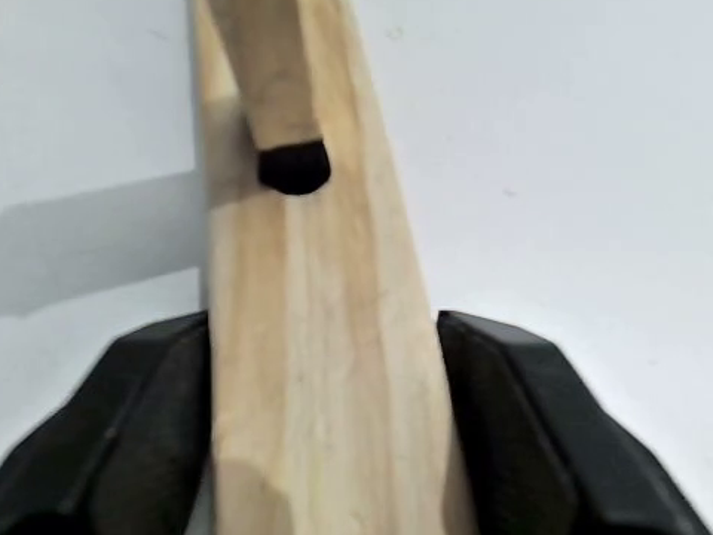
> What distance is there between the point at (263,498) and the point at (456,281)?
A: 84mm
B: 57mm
B
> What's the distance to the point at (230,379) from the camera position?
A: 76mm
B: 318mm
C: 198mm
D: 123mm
A
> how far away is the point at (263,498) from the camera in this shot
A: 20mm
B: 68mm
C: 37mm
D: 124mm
B
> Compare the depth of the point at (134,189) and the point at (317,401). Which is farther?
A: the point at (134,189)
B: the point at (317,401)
A
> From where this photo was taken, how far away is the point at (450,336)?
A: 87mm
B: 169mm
A
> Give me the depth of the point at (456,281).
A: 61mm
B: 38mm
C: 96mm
C
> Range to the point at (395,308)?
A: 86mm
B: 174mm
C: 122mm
A
